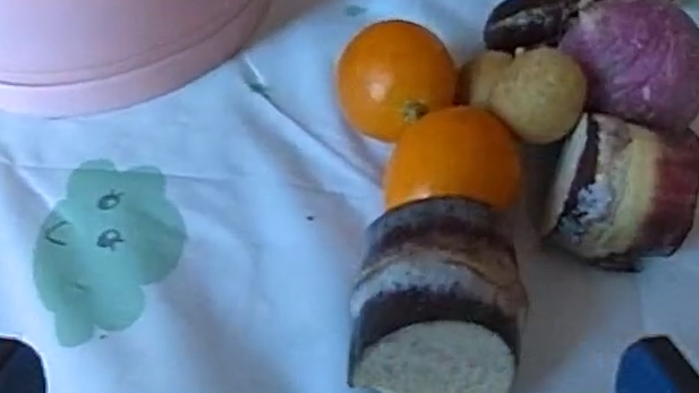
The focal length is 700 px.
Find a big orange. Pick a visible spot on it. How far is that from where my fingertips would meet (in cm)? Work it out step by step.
Where the fingertips would meet: at (327, 327), depth ≈ 13.1 cm
Big orange: at (459, 151), depth ≈ 17.2 cm
Forward = object depth − fingertip depth = 17.2 − 13.1 = 4.1 cm
Right of the fingertips ≈ 3.3 cm
Down from the fingertips ≈ -3.4 cm
Straight-line distance = √(forward² + right² + down²) = √(4.1² + 3.3² + (-3.4)²) = 6.3 cm
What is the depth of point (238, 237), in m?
0.191
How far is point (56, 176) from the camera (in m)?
0.210
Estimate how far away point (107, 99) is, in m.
0.230
